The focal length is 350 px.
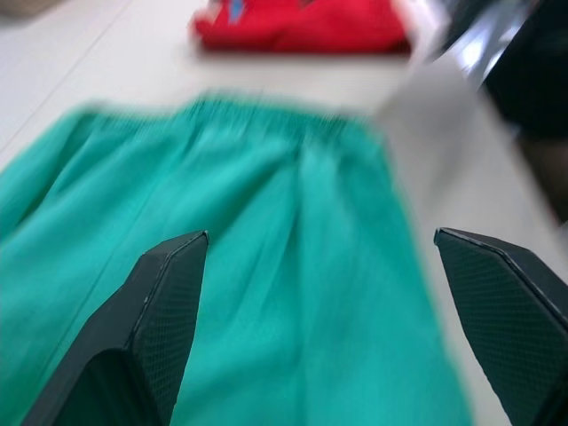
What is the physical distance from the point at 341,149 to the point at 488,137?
5.05 inches

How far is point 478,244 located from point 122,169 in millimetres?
221

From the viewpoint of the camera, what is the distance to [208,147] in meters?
0.25

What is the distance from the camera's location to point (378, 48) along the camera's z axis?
34.2 cm

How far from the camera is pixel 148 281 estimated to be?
0.221ft

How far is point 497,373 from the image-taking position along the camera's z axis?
7.4 centimetres

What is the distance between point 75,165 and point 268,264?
0.528 ft

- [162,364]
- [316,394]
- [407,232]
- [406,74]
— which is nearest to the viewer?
[162,364]

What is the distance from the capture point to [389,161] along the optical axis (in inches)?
9.78

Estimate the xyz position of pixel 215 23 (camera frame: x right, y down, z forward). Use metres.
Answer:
(-0.072, -0.199, 0.365)

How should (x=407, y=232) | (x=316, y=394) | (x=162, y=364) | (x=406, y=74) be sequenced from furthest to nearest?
(x=406, y=74), (x=407, y=232), (x=316, y=394), (x=162, y=364)

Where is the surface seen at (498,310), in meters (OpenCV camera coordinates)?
(0.046, 0.021, 0.073)

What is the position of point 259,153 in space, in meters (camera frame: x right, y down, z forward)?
(-0.016, -0.041, 0.241)

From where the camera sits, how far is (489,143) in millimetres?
272

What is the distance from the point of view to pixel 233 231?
20.2cm

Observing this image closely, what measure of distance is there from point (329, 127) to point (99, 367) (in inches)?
9.40

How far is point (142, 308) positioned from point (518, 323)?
7.1 centimetres

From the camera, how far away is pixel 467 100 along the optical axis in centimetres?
31.4

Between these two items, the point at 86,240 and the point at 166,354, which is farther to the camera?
the point at 86,240

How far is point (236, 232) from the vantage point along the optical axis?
0.20m

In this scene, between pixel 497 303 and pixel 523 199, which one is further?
pixel 523 199

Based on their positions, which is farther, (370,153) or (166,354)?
(370,153)
